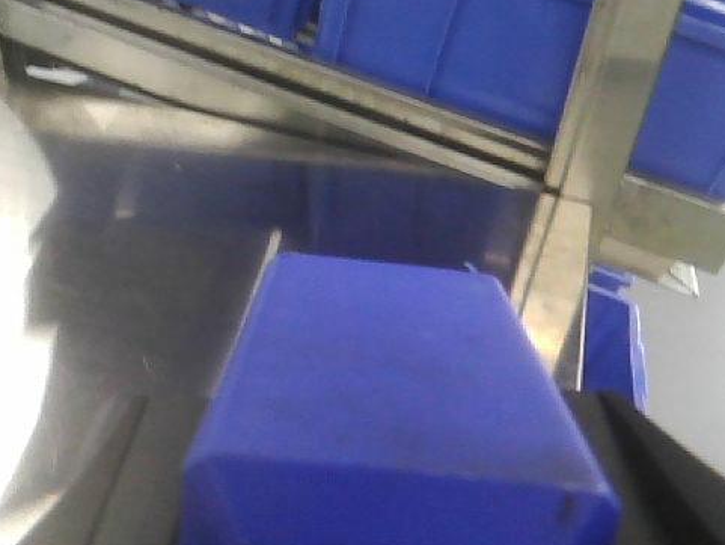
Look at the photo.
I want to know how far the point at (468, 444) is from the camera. 7.8 centimeters
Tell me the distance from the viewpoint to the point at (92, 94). 72.8 centimeters
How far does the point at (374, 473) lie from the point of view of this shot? 7.2 centimeters
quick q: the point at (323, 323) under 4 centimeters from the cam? no
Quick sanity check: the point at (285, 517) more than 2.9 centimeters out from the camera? yes
